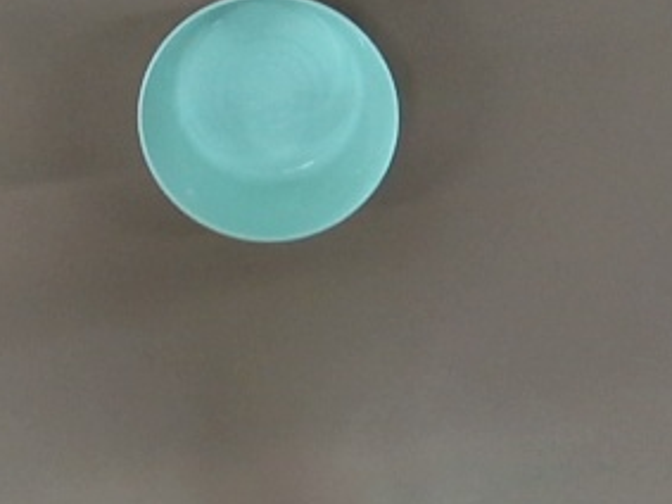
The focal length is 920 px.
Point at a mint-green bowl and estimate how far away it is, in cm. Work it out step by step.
Location: (267, 101)
Edges: (138, 117), (397, 117)
Span in the image = 397 - 138 = 259 px
True span: about 12.3 cm
Distance = focal length * true span / span in the image = 920 * 12.3 / 259 = 43.7 cm
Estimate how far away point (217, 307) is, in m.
0.530
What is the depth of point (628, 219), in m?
0.504
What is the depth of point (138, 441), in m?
0.581
